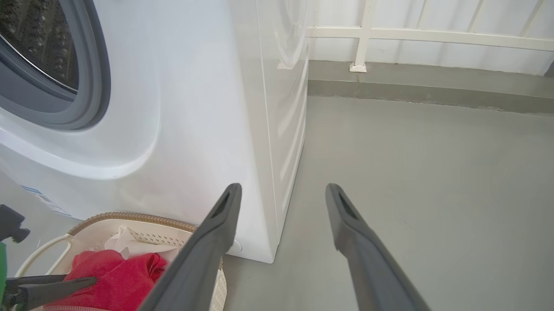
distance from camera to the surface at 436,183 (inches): 23.4
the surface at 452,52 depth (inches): 38.0
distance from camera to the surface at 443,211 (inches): 20.7
